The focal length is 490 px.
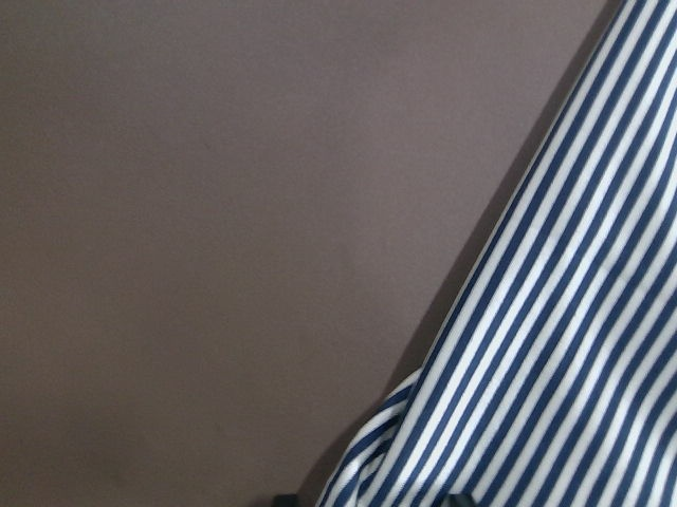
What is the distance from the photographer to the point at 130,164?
16.9cm

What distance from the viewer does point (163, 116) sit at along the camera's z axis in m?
0.171

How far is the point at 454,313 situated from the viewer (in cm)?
15.9

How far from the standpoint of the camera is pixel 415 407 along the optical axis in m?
0.153

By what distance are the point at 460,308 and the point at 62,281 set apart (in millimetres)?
132

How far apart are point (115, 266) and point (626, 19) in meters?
0.195

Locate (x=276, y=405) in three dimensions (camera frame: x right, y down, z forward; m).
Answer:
(-0.020, 0.048, 0.159)

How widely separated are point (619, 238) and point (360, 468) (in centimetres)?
11.2

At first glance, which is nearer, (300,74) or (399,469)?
(399,469)

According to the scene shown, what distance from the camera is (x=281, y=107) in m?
0.171

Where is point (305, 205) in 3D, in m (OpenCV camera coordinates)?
(-0.012, -0.017, 0.167)

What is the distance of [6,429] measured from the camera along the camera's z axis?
0.520 feet

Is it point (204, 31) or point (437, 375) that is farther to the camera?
point (204, 31)

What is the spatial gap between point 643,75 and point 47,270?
21.1cm

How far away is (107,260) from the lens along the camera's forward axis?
0.165m

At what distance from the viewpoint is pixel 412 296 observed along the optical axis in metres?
0.163

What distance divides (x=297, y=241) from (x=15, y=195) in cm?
9.8

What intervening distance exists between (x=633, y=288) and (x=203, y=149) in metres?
0.150

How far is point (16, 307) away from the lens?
163 millimetres

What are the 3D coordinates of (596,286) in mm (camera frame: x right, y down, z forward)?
(83, 10, 160)
